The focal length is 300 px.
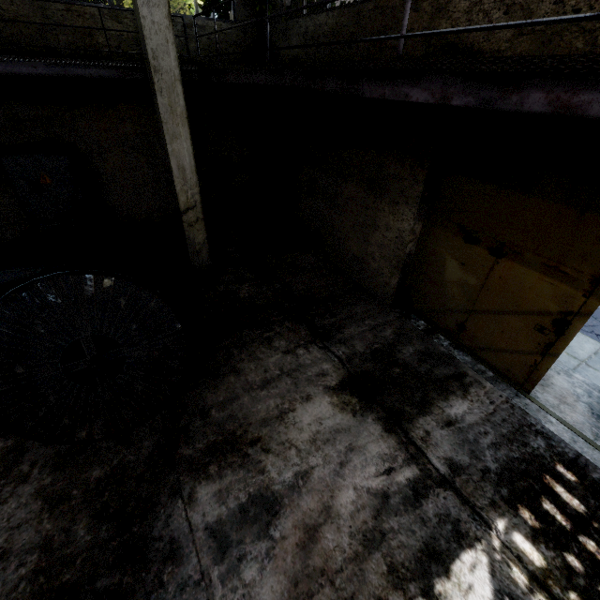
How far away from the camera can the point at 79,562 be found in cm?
297

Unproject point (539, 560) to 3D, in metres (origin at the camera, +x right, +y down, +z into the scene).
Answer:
(2.48, 2.70, 3.11)

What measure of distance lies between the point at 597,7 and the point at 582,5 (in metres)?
0.15

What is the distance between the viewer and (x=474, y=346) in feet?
17.6

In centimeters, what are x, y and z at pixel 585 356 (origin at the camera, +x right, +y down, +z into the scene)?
(578, 115, 607)

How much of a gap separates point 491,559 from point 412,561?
84 centimetres

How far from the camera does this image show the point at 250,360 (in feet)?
16.9

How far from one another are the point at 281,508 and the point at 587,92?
4.19 m

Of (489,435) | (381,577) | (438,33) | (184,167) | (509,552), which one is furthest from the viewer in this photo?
(184,167)

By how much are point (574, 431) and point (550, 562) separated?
1.95 metres

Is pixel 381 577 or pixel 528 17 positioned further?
pixel 528 17

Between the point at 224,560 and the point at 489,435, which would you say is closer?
the point at 224,560

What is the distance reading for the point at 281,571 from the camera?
297cm

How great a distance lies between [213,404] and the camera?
4449 millimetres

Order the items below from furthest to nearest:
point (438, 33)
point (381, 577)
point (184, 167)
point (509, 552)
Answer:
point (184, 167) → point (509, 552) → point (381, 577) → point (438, 33)

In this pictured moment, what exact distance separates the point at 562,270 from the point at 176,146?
21.5ft

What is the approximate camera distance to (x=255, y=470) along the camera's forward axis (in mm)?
3729

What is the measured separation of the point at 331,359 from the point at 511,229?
3361 mm

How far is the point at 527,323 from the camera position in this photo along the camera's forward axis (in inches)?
176

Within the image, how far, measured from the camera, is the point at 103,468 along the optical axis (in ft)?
12.1

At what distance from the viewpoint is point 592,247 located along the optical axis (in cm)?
360

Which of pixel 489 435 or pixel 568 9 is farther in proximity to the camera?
pixel 489 435

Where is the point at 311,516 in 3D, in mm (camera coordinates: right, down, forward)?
(131, 2418, 3357)
